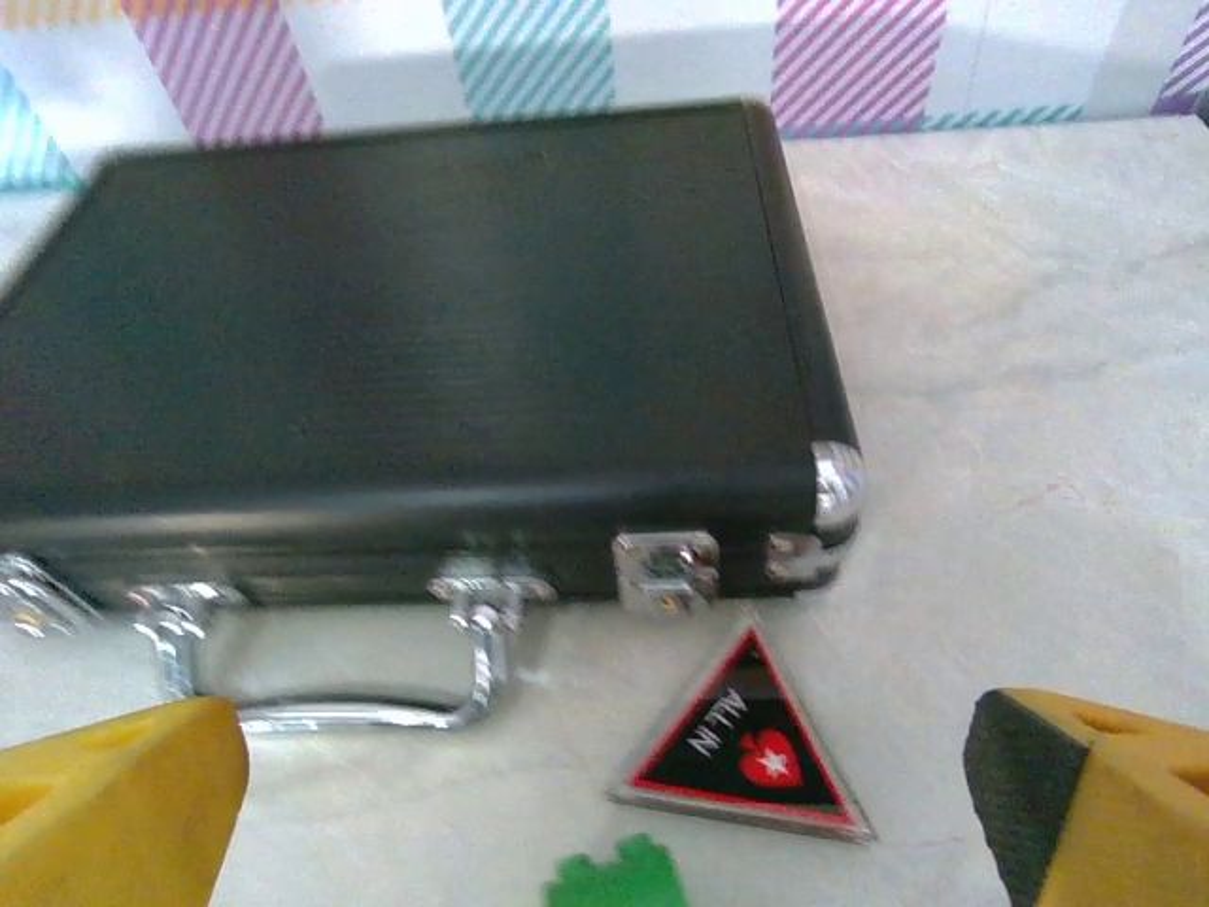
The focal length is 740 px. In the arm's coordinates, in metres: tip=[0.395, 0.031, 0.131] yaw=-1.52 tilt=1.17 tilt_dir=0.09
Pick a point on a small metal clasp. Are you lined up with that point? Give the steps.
Small metal clasp: pixel (665, 567)
Where the gripper would land if lowered straight down: (641, 894)
Error right in the picture ~ 0.010 m
Error up in the picture ~ 0.076 m
Picture right, in the arm's axes = (cos(yaw), sin(yaw)) = (cos(-1.52), sin(-1.52)) = (0.051, -0.999)
Picture up, in the arm's axes = (-sin(yaw), cos(yaw)) = (0.999, 0.051)
Move = error right * picture right + error up * picture up = 0.010 * (0.051, -0.999) + 0.076 * (0.999, 0.051) = (0.076, -0.006) m
Goal = tip + move = (0.395, 0.031) + (0.076, -0.006) = (0.471, 0.025) m
Length of the move = sqrt(0.076**2 + (-0.006)**2) = 0.076 m
Lined up (within 0.02 m)? 0.076 >= 0.02, so no
